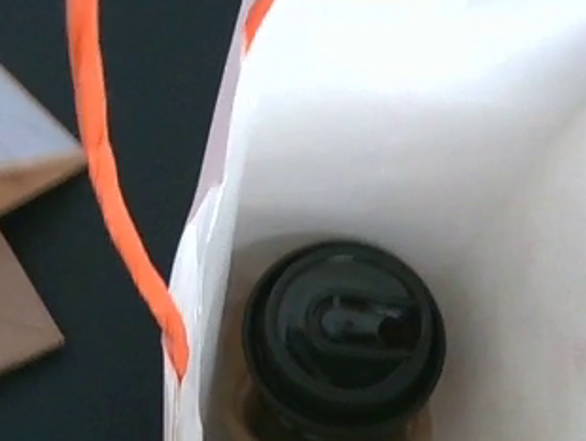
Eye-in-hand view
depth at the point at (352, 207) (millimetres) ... 329
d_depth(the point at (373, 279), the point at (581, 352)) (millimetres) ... 89
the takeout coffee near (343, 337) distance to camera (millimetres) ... 308
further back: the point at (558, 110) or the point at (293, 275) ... point at (293, 275)
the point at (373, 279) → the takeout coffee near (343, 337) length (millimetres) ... 31
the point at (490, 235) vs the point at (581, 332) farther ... point at (490, 235)
